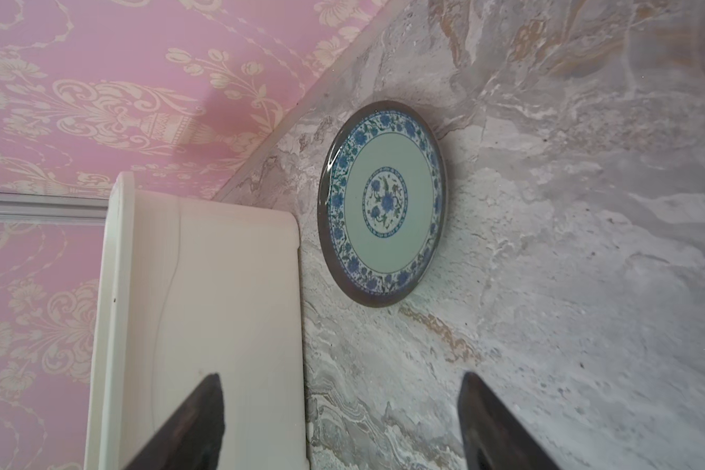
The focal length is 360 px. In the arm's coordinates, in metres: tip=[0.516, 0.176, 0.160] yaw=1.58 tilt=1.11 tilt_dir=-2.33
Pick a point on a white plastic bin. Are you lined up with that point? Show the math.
White plastic bin: pixel (200, 285)
Spot straight below the gripper: (577, 342)
Gap right in the image ≈ -0.256 m
Gap up in the image ≈ 0.019 m
Image right, in the arm's axes = (cos(yaw), sin(yaw)) = (cos(1.58), sin(1.58)) = (-0.009, 1.000)
Image up, in the arm's axes = (-sin(yaw), cos(yaw)) = (-1.000, -0.009)
Move = gap right × image right + gap up × image up = -0.256 × (-0.009, 1.000) + 0.019 × (-1.000, -0.009) = (-0.017, -0.256) m
New position = tip + move = (0.516, 0.176) + (-0.017, -0.256) = (0.499, -0.080) m
Length of the move = √((-0.017)² + (-0.256)²) = 0.257 m
Lined up (within 0.02 m)? 0.257 ≥ 0.02, so no
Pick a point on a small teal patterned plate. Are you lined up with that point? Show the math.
Small teal patterned plate: pixel (383, 175)
Spot straight below the gripper: (577, 342)
Gap right in the image ≈ -0.131 m
Gap up in the image ≈ 0.105 m
Image right, in the arm's axes = (cos(yaw), sin(yaw)) = (cos(1.58), sin(1.58)) = (-0.009, 1.000)
Image up, in the arm's axes = (-sin(yaw), cos(yaw)) = (-1.000, -0.009)
Move = gap right × image right + gap up × image up = -0.131 × (-0.009, 1.000) + 0.105 × (-1.000, -0.009) = (-0.104, -0.132) m
New position = tip + move = (0.516, 0.176) + (-0.104, -0.132) = (0.412, 0.044) m
Length of the move = √((-0.104)² + (-0.132)²) = 0.168 m
Lined up (within 0.02 m)? 0.168 ≥ 0.02, so no
